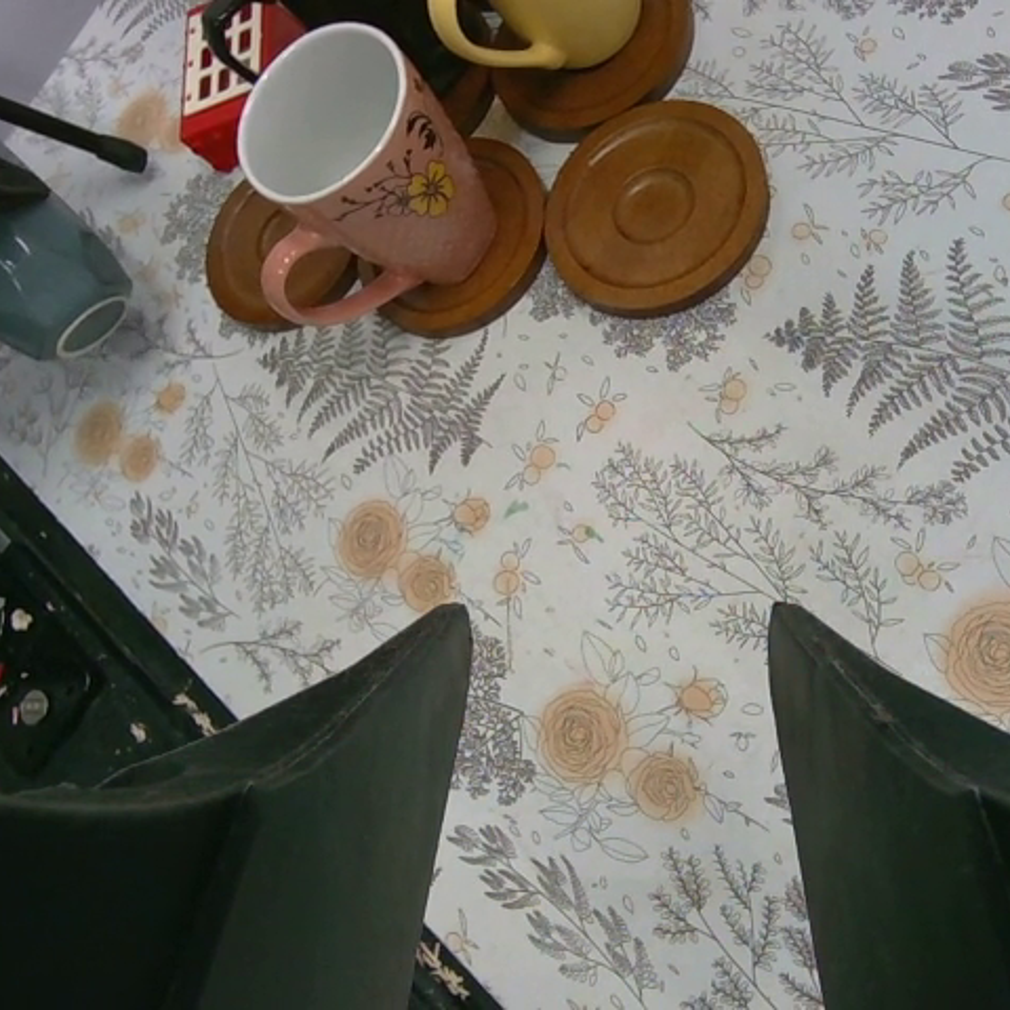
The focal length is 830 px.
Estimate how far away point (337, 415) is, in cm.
43.4
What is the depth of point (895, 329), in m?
0.347
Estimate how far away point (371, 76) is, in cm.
34.5
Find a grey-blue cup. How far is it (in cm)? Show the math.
Position in the image: (38, 283)
Edges: (42, 200), (42, 358)
Size in pixels = 358 − 200 = 158 px
Actual size ≈ 7.9 cm
Depth = focal length × actual size / size in pixels = 830 × 7.9 / 158 = 41.5 cm
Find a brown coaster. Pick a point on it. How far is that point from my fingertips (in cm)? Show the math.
Where the fingertips would meet: pixel (618, 620), depth ≈ 14.9 cm
Brown coaster: pixel (659, 200), depth ≈ 39.2 cm
Forward = object depth − fingertip depth = 39.2 − 14.9 = 24.3 cm
Right of the fingertips ≈ 1.7 cm
Down from the fingertips ≈ -16.8 cm
Distance = √(forward² + right² + down²) = √(24.3² + 1.7² + (-16.8)²) = 29.6 cm
